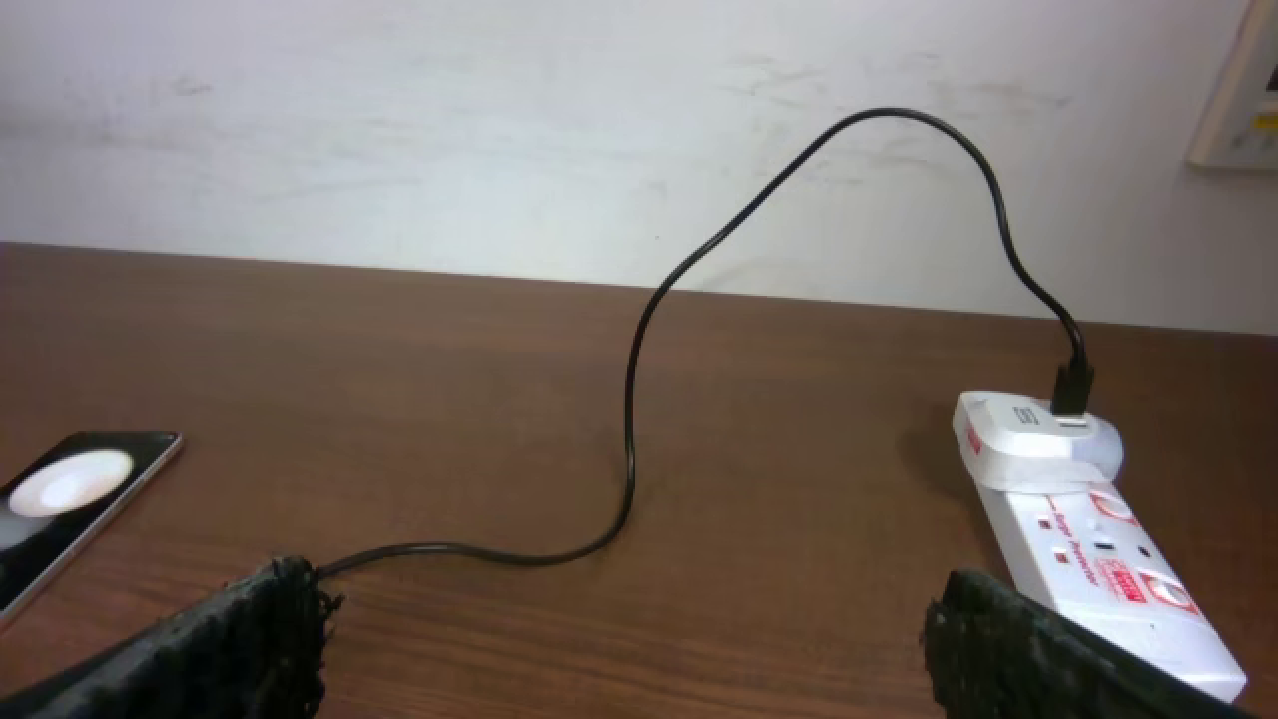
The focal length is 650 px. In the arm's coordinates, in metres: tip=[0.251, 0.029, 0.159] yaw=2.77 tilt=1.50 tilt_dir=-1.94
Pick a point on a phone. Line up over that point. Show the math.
Phone: pixel (68, 492)
Spot straight below the gripper: below the image
Error right in the image ≈ -0.318 m
Error up in the image ≈ 0.210 m
Image right, in the arm's axes = (cos(yaw), sin(yaw)) = (cos(2.77), sin(2.77)) = (-0.932, 0.363)
Image up, in the arm's axes = (-sin(yaw), cos(yaw)) = (-0.363, -0.932)
Move = error right · image right + error up · image up = -0.318 · (-0.932, 0.363) + 0.210 · (-0.363, -0.932) = (0.220, -0.311) m
New position = tip + move = (0.251, 0.029) + (0.220, -0.311) = (0.471, -0.282) m
Distance to move = √(0.220² + (-0.311)²) = 0.381 m
Lined up already (within 0.02 m)? 0.381 ≥ 0.02, so no
